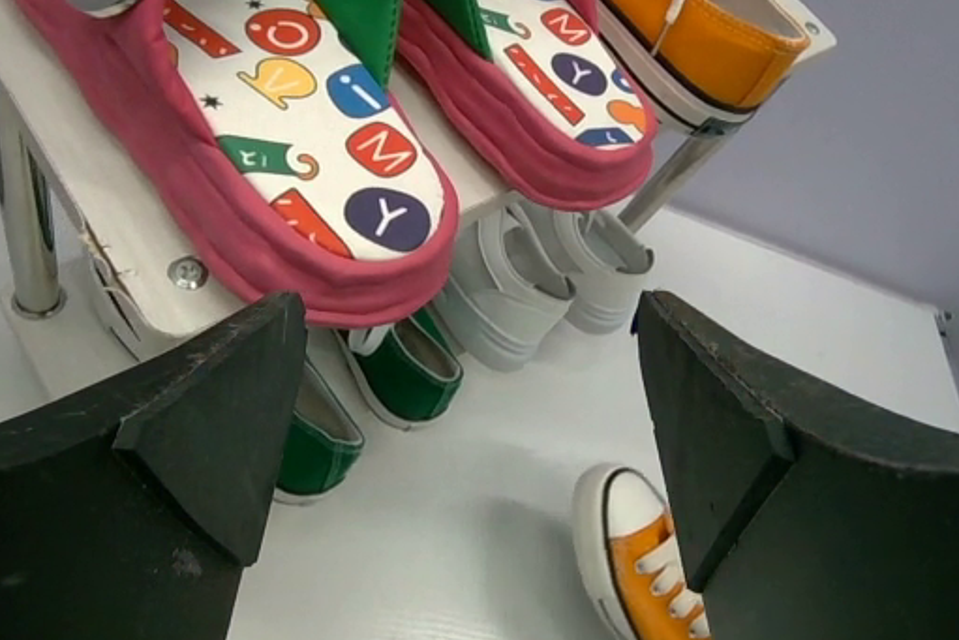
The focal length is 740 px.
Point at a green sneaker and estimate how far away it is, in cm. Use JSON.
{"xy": [408, 381], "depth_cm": 48.7}
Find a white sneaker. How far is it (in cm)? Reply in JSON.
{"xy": [503, 299], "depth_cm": 53.5}
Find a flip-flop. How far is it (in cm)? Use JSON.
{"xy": [237, 81], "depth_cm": 23.0}
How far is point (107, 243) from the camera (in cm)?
22.2
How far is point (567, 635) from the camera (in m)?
0.55
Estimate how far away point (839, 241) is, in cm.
90.8
